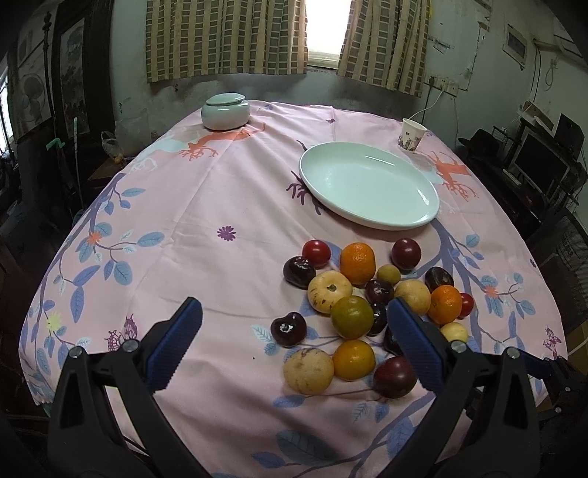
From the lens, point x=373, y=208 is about 34.4 cm away.
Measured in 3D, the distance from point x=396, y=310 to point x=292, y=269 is 14.5 cm.
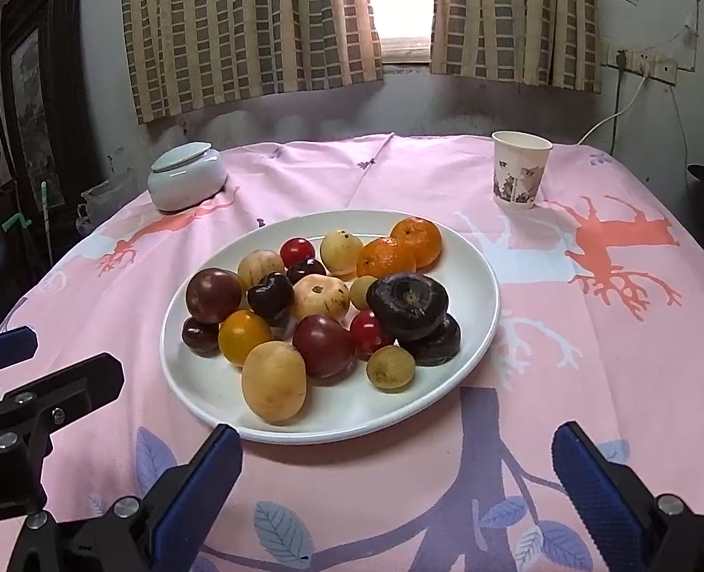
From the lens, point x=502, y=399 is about 21.2 cm away.
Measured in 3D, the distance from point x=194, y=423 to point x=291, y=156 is 54.8 cm.
